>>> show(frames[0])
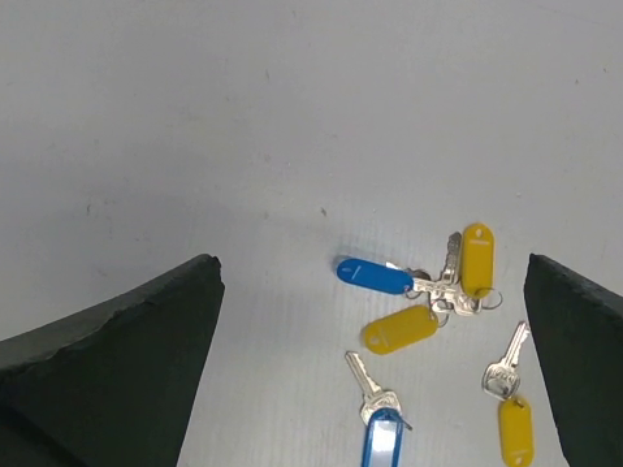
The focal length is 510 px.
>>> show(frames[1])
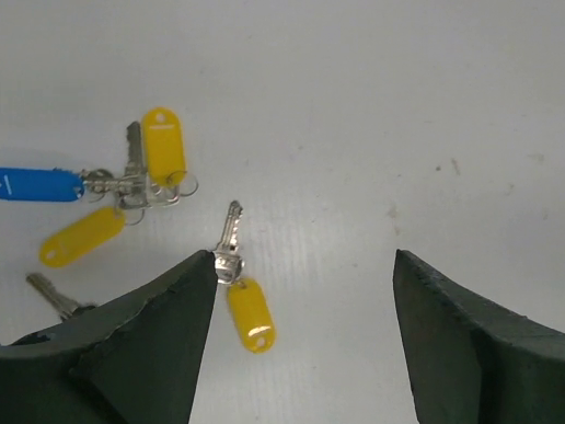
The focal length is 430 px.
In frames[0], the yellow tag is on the right.
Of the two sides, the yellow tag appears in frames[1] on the left.
